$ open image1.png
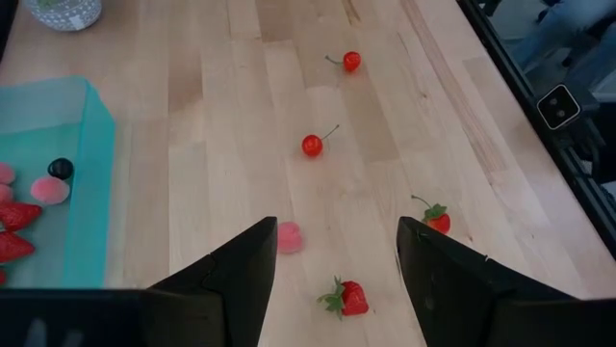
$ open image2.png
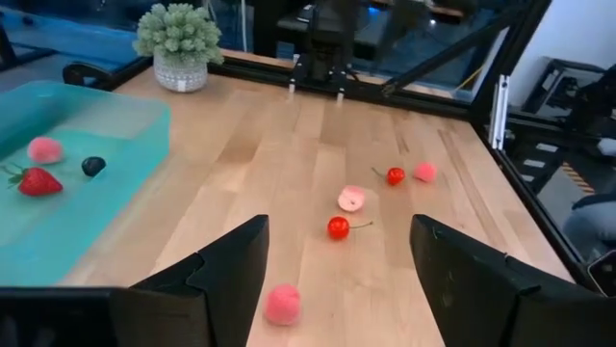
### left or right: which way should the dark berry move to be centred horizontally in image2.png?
right

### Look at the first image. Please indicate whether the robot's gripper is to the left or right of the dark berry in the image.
right

